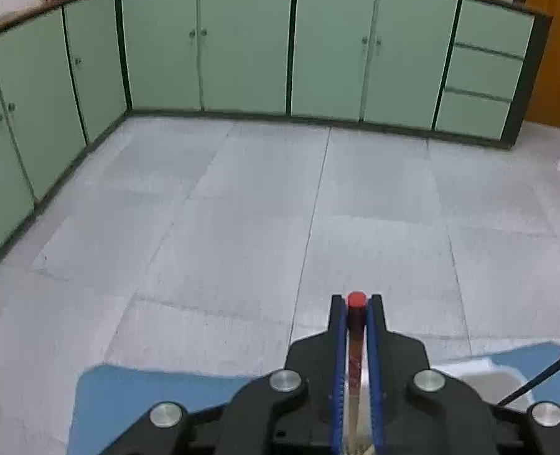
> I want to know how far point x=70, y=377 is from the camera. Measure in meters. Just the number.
0.88
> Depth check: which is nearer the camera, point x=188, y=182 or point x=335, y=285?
point x=335, y=285
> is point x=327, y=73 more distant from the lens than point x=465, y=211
yes
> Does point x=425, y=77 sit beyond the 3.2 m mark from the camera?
no
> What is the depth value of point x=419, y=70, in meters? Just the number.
1.58
